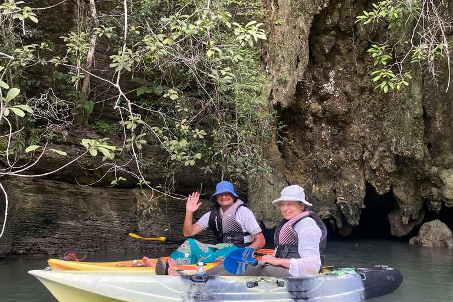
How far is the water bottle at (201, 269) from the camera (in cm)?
332.6
